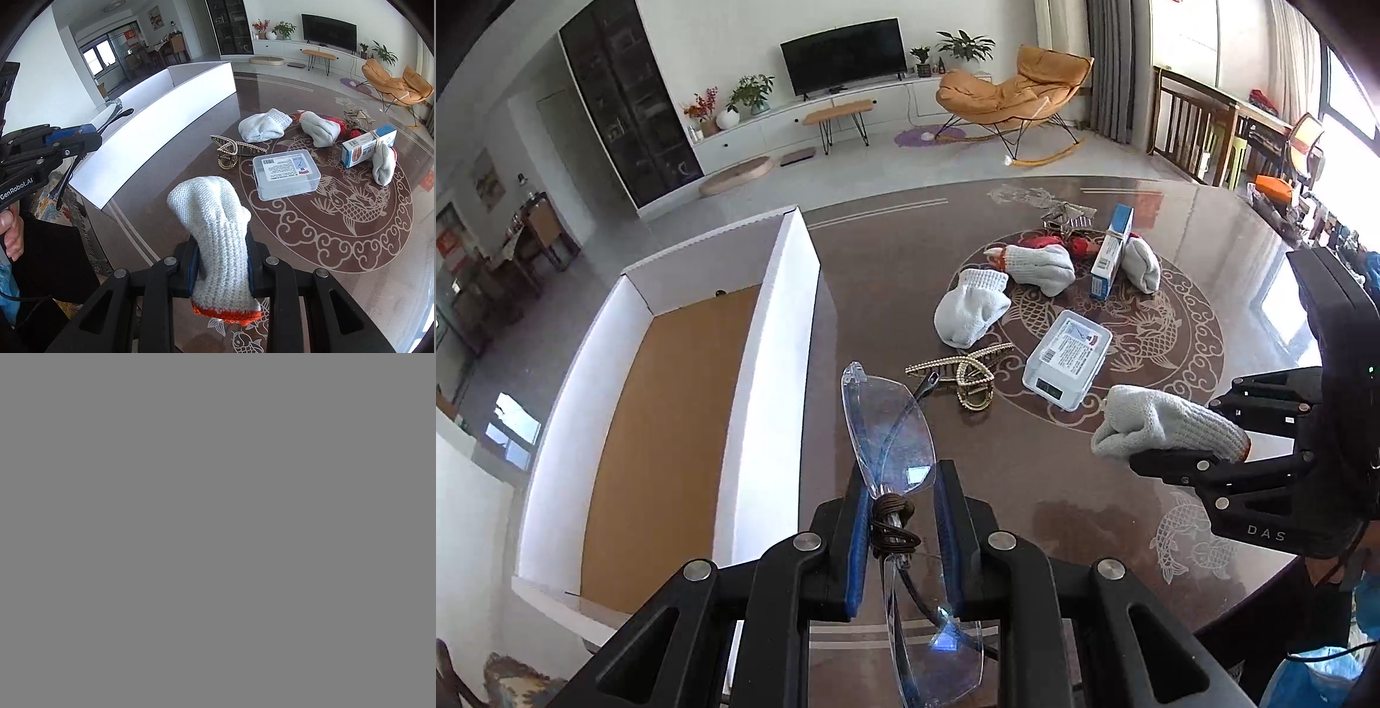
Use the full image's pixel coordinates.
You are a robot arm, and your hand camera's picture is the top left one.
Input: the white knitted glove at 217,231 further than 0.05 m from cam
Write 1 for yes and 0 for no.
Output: 1
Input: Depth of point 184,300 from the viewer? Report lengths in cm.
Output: approx. 16.8 cm
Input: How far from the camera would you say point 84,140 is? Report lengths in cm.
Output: approx. 10.8 cm
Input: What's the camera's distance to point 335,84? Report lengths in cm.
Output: approx. 140.6 cm
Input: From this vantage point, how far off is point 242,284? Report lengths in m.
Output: approx. 0.070 m
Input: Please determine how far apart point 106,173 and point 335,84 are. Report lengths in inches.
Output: approx. 93.0 in
